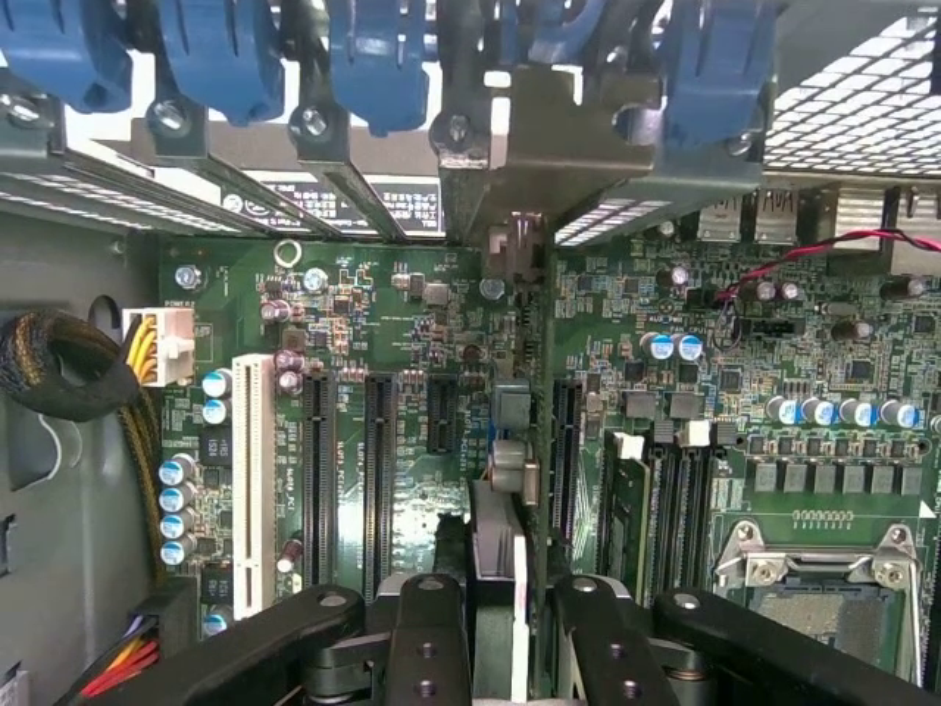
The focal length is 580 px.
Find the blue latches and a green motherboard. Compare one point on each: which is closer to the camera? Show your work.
Blue latches: pixel (384, 61), depth ~ 7.0 cm
Green motherboard: pixel (705, 384), depth ~ 19.8 cm
Comparison: 7.0 < 19.8
Closer to the camera: blue latches
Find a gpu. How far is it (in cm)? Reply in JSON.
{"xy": [497, 530], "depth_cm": 13.4}
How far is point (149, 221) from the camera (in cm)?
15.5
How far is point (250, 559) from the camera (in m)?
0.187
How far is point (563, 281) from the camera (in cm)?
19.4
